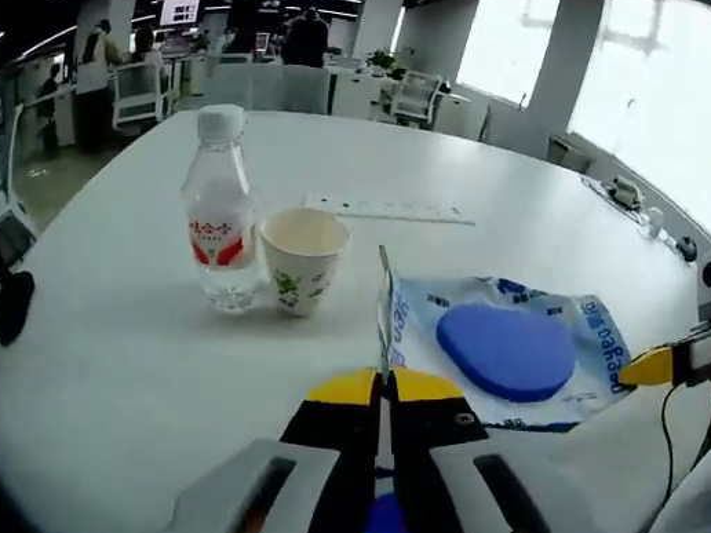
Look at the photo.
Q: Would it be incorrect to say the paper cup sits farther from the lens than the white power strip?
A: yes
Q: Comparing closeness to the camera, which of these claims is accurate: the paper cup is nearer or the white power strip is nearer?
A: the paper cup is nearer
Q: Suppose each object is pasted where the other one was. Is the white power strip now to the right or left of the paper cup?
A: left
